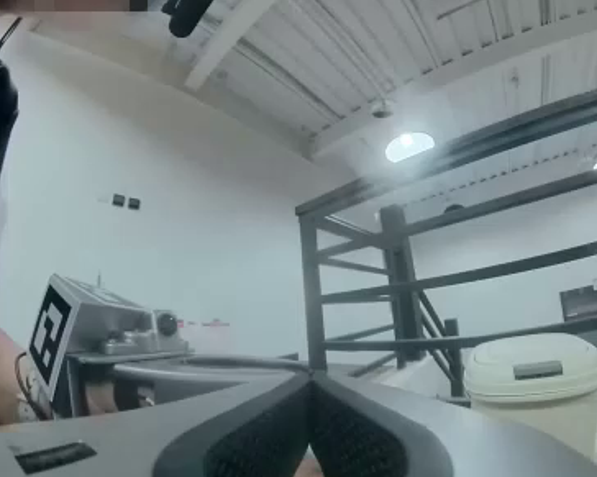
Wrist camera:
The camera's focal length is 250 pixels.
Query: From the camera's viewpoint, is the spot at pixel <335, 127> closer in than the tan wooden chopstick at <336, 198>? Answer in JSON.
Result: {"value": null}
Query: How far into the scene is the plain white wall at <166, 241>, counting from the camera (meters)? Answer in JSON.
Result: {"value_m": 2.05}
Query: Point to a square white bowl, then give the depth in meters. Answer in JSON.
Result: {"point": null, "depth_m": null}
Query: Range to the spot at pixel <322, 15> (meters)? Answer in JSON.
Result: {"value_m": 2.10}
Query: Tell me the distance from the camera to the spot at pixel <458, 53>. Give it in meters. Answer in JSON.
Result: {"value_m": 2.35}
